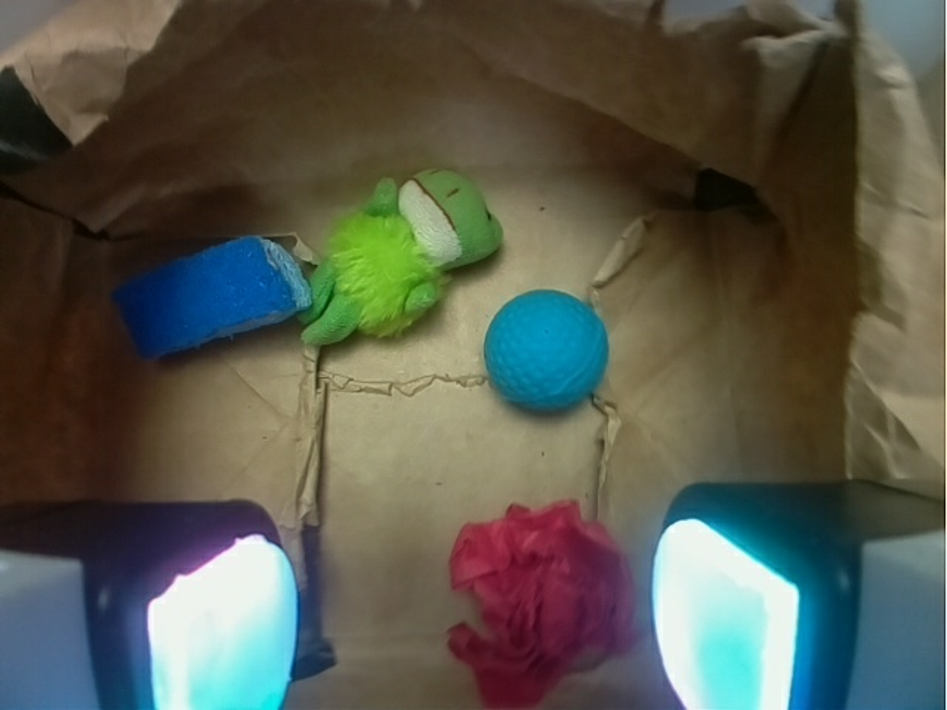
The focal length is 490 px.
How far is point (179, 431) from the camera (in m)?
0.182
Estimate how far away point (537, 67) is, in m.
0.136
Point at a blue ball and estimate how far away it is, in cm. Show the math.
Position in the image: (548, 340)
Endpoints: (486, 350), (607, 350)
Size in the image = 607 - 486 = 121 px
Physical size ≈ 3.9 cm
Distance = focal length × physical size / size in the image = 490 × 3.9 / 121 = 15.8 cm
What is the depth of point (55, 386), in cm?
17.5
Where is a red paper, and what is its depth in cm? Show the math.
Position in the image: (548, 573)
Endpoints: (450, 645), (616, 545)
Size in the image = √((616 - 450)² + (645 - 545)²) = 194 px
Physical size ≈ 5.8 cm
Distance = focal length × physical size / size in the image = 490 × 5.8 / 194 = 14.6 cm
